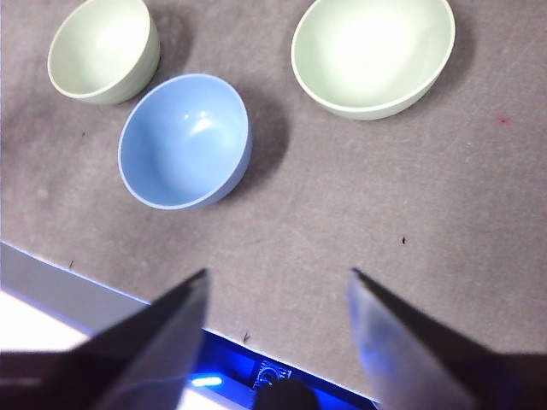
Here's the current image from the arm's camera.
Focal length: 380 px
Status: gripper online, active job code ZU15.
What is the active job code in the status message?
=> The active job code is ZU15.
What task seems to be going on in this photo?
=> A gripper seems to be getting ready to handle bowls on a table.
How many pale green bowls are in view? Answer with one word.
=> Two
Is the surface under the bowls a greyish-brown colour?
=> Yes, the surface under the bowls is greyish-brown.
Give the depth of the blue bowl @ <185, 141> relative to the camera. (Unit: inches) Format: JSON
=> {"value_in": 16.7}
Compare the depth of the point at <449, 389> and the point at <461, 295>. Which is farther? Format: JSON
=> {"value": "point at <461, 295>"}
